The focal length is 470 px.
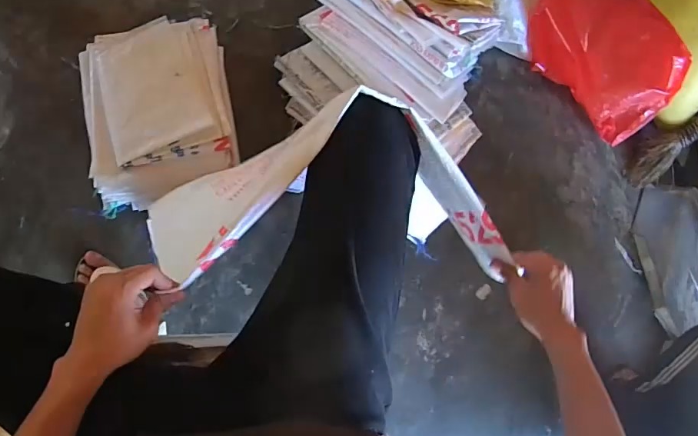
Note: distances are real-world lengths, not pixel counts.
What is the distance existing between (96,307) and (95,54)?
68.0 cm

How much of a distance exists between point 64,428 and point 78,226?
0.629 meters

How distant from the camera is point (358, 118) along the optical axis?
20.08 inches

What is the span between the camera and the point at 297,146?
0.519 metres

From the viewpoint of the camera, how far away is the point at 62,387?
1.192 feet

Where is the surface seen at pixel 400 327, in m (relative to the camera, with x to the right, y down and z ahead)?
(0.119, 0.237, 1.028)

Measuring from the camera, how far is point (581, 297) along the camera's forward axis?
3.859ft

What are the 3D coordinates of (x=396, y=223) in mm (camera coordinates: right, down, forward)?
(54, 6, 536)

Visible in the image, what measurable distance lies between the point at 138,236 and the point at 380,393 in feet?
2.138

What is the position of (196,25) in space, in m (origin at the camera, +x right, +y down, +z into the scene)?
(-0.296, -0.406, 0.888)

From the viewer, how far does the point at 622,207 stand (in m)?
1.289

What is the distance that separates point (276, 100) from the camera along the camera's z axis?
99.7 centimetres

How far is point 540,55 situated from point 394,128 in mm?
887

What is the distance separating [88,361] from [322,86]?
0.713m

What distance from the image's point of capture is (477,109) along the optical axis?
3.724 ft

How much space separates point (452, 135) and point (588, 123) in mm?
572

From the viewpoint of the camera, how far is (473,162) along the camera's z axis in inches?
43.77

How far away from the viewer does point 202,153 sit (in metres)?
0.876
